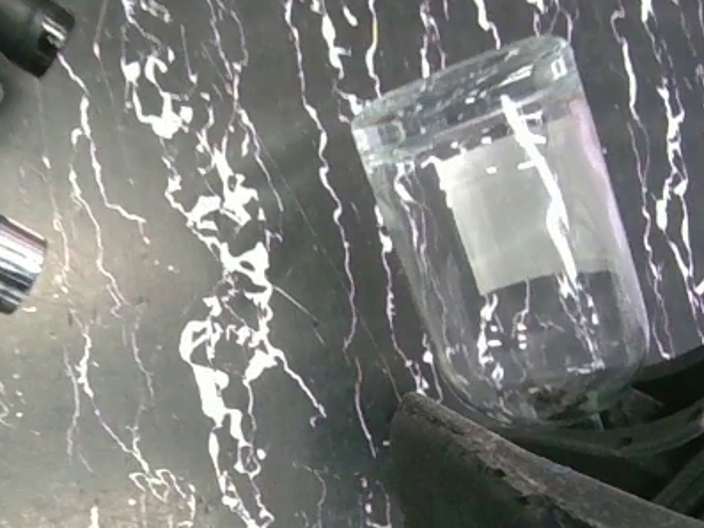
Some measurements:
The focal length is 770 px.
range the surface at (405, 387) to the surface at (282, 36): 20 cm
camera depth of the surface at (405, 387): 44 cm
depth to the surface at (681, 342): 61 cm
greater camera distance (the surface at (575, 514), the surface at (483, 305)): the surface at (483, 305)
